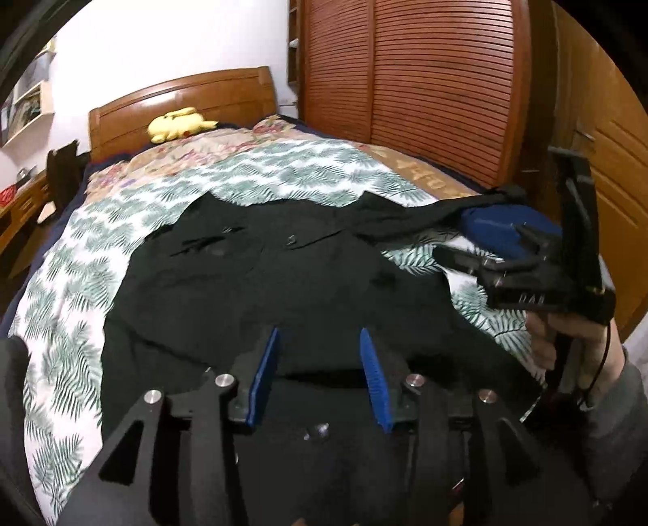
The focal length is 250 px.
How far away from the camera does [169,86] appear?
1148 millimetres

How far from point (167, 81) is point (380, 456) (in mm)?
2119

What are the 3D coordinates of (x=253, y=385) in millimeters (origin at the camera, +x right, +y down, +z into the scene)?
(-23, 39, 74)

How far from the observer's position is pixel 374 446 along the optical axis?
0.591ft

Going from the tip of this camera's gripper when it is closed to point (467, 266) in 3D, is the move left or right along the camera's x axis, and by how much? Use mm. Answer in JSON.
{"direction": "right", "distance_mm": 105}

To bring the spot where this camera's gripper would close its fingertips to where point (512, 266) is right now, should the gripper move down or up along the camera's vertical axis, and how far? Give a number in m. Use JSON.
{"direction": "up", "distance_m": 0.037}

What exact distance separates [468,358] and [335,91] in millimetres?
1424

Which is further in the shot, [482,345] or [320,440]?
[482,345]

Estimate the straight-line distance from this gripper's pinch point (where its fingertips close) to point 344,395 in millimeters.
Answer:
130

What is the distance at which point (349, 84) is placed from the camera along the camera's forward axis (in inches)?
39.79

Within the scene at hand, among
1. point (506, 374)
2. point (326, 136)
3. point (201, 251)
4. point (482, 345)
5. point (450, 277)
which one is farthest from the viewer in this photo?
point (326, 136)

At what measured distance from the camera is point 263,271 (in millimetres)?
387

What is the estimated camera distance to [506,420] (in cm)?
4.6

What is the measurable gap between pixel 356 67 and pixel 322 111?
42.9 cm

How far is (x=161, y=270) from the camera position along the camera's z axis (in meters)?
0.37

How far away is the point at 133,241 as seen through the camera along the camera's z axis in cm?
46.5

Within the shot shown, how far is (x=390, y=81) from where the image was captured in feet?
2.62

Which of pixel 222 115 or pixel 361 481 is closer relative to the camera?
pixel 361 481

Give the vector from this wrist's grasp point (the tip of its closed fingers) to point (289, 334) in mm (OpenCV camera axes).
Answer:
(-37, 41, 156)

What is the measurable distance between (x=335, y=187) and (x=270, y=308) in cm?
42.2

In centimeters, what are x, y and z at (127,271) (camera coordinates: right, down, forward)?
(-36.3, 0.3, 36.1)

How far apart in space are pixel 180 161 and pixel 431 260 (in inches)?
48.99

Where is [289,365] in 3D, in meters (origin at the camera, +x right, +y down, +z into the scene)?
(-0.034, 0.102, 0.248)

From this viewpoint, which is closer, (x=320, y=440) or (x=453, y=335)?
(x=320, y=440)

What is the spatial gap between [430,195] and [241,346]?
0.55 meters

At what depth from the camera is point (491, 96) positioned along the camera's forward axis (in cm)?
49.5

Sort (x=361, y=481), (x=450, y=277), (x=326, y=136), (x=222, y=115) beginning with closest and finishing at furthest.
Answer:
(x=361, y=481) → (x=450, y=277) → (x=326, y=136) → (x=222, y=115)
